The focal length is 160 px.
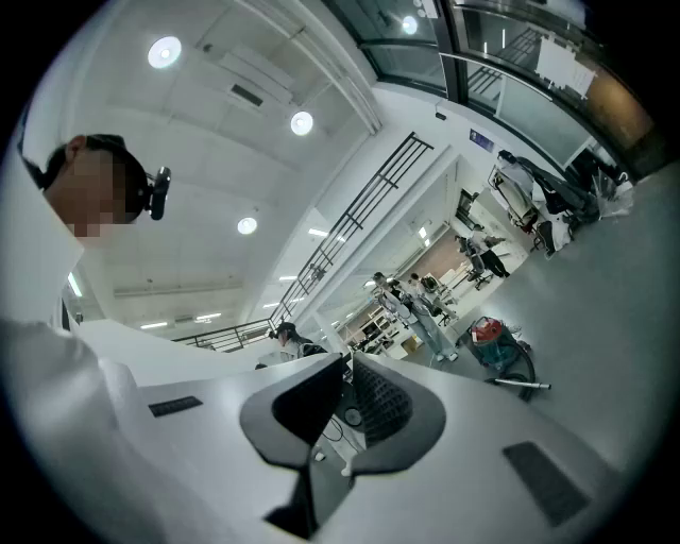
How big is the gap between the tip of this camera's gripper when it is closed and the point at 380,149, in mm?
5081

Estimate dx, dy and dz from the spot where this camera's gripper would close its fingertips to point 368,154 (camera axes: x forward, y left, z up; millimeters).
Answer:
(3761, -645, 3478)

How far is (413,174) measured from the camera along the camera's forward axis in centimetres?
311.4

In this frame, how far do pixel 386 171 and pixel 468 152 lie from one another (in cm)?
194.1

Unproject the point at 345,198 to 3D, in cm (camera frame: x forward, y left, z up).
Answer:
(431.3, -1.2, 222.9)

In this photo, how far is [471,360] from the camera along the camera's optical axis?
145.7 centimetres

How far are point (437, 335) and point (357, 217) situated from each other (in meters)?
3.234

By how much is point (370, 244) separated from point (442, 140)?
295.4cm

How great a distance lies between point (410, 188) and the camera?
319.1 cm

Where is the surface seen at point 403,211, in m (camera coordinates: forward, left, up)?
(3.343, -1.292, 1.441)

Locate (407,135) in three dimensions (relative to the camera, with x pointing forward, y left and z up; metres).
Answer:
(3.195, -1.591, 3.622)

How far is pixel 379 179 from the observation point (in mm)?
3744

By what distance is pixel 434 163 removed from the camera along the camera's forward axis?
2.851 meters

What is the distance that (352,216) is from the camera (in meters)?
4.119

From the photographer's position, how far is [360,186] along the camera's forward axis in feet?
13.228

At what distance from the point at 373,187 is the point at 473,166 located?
2.393m

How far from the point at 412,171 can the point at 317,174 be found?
9.752 feet

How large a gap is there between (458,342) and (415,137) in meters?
4.718

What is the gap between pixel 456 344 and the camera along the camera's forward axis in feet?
6.913

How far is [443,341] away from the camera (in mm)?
2088
